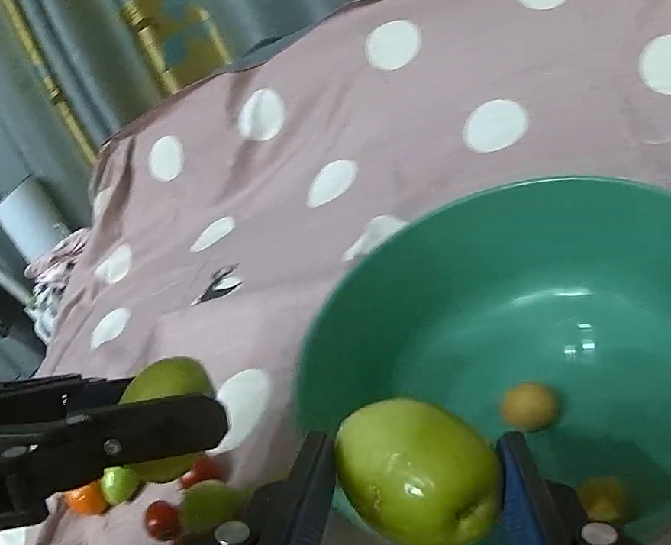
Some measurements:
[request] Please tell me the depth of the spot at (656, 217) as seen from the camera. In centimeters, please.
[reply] Around 19.5 cm.
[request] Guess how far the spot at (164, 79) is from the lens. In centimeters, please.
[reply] Looks like 101.4 cm.
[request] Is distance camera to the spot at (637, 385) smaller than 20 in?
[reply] Yep
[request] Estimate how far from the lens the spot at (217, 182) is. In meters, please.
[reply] It's about 0.686 m away.
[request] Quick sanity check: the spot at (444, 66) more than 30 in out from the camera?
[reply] Nope
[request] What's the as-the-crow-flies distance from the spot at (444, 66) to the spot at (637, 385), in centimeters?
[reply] The distance is about 43.9 cm.
